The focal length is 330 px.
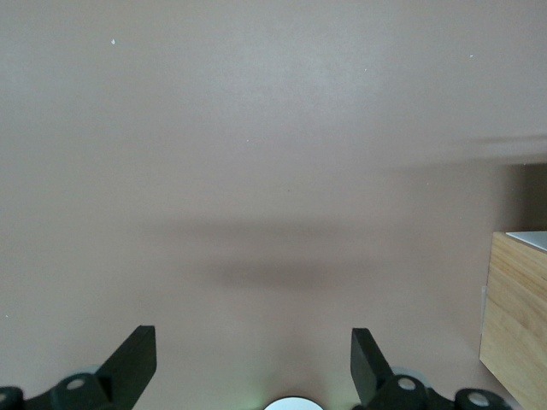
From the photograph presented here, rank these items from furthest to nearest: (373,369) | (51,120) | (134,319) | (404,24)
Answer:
(134,319)
(51,120)
(404,24)
(373,369)

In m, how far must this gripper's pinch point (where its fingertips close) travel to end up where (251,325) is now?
0.492

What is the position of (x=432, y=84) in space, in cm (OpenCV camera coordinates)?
(25.0, -20.0, 52.8)

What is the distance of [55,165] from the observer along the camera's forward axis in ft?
1.869

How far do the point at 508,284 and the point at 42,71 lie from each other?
2.783 feet

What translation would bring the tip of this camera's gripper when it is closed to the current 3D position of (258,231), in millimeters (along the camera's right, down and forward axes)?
(-21, -21, 424)

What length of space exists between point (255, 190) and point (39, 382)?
593 millimetres

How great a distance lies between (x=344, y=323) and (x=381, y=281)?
0.106 m

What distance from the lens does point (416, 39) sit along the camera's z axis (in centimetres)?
51.5

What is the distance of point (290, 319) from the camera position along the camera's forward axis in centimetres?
62.5

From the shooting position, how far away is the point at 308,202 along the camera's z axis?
1.886ft

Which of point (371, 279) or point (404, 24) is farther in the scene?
point (371, 279)

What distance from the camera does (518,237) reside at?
1.815 ft

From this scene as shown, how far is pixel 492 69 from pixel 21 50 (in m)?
0.754

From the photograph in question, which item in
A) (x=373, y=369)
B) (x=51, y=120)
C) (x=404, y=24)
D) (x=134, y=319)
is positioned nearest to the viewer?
(x=373, y=369)

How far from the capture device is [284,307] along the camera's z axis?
61.9cm

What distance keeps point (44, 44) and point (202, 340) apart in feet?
1.892

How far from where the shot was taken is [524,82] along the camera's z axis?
52.4 centimetres

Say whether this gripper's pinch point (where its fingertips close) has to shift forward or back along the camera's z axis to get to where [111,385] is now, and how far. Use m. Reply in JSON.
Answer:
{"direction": "back", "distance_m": 0.052}

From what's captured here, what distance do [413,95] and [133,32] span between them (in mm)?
458

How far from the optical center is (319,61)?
524 mm

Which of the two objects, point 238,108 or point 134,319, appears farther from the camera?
point 134,319

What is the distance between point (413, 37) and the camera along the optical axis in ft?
1.685

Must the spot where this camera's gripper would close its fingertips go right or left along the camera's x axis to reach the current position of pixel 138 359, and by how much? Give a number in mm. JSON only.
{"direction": "left", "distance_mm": 44}

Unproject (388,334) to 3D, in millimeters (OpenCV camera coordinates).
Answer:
(213, 239, 627)

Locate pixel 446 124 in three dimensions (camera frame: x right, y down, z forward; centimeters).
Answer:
(28.0, -13.9, 54.1)

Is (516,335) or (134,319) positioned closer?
(516,335)
